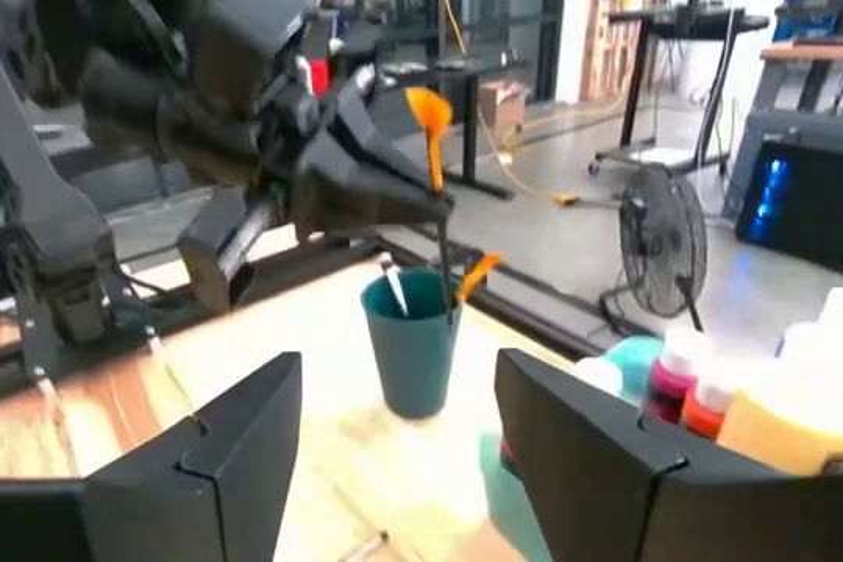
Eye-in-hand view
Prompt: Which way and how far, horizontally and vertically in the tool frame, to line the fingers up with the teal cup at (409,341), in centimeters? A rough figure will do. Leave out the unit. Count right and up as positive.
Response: (3, -12)

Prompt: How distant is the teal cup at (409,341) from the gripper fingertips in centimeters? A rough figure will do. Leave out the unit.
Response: 27

